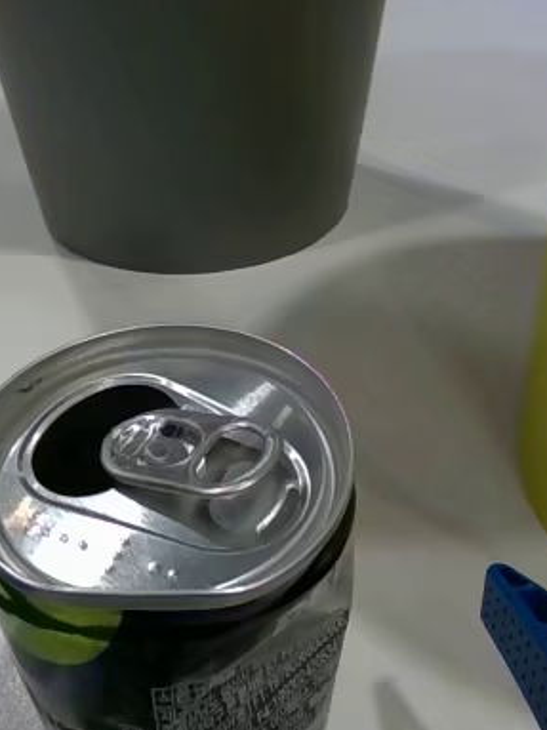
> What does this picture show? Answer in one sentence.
An opened drink can stands on a white surface in front of a dark gray tapered container, with parts of a yellow object and a blue object at the right edge.
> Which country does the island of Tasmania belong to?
Australia
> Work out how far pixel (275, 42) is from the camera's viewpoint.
From the lens, pixel (275, 42) is about 27.2cm away.
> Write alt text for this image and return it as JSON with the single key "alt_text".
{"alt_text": "Close view from above of an opened drink can on a white surface, with a dark gray container behind it and yellow and blue objects partly visible at the right."}
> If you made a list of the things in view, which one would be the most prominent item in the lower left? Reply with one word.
Can
